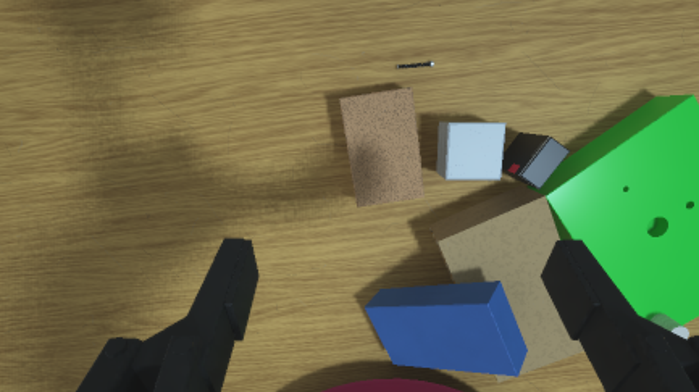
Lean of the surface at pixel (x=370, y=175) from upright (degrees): 90°
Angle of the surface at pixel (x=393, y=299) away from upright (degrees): 2°
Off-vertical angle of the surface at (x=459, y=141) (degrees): 90°
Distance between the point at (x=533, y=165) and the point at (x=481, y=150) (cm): 3 centimeters
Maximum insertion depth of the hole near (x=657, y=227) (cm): 1 centimeter
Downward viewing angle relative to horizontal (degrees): 78°
